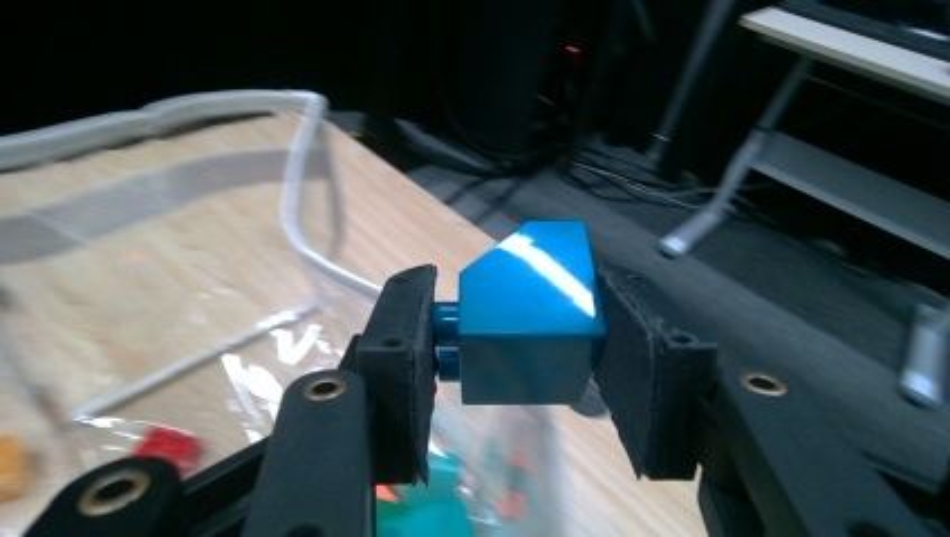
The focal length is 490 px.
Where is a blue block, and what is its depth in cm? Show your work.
Pixel: (532, 327)
Opposite edges: (458, 313), (601, 313)
Size in the image = 601 − 458 = 143 px
True size ≈ 2.6 cm
Distance = focal length × true size ÷ size in the image = 490 × 2.6 ÷ 143 = 8.9 cm
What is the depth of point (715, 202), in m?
1.757
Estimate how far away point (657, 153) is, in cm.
207.0
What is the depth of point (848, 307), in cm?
156.6
